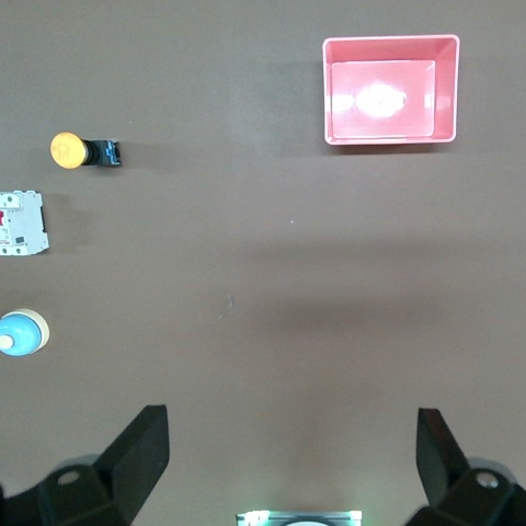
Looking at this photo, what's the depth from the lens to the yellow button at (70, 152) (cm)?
46.6 centimeters
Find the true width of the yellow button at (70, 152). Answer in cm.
4.0 centimeters
